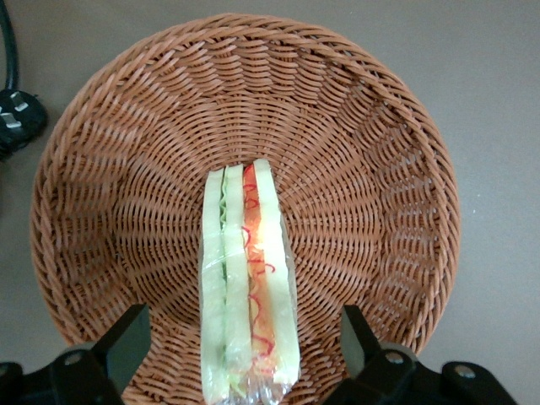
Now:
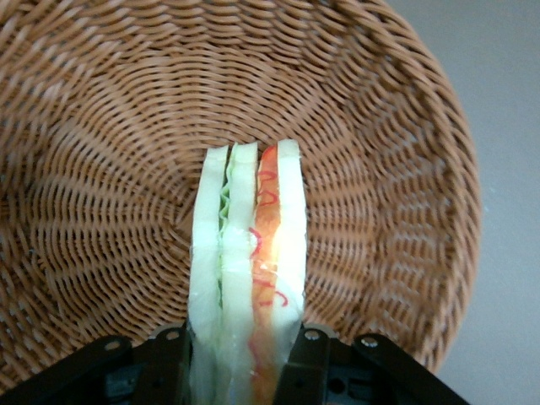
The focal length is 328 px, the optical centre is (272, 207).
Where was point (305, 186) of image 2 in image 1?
[324, 199]
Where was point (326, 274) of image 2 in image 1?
[342, 267]
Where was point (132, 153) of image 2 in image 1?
[191, 179]
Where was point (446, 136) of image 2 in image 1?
[431, 162]
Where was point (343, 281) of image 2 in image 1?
[356, 272]
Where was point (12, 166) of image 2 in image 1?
[104, 192]
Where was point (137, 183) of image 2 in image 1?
[196, 202]
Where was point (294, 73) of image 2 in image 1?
[313, 111]
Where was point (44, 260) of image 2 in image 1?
[126, 261]
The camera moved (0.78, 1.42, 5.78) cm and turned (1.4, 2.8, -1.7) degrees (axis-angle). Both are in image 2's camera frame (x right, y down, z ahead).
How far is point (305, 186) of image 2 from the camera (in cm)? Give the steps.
In image 1: (324, 199)
Lens distortion: small
With the camera's turn undone = (324, 199) rotated by (-1.4, -2.8, 1.7) degrees = (308, 208)
Disparity in y = 208 - 186 = 22 px
Pixels from centre = 208 - 207 = 1 px
Depth = (focal length * move down - pixels from centre * move ahead) / disparity = (328 * 1.42 - 1 * 5.78) / 22 = (465.76 - 5.78) / 22 = 459.98 / 22 = 20.9 cm
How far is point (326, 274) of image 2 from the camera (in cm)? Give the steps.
In image 1: (342, 267)
Lens distortion: small
With the camera's turn undone = (342, 267) rotated by (-1.4, -2.8, 1.7) degrees = (324, 277)
Disparity in y = 277 - 274 = 3 px, too small to triangulate
Depth ~ 21.0 cm
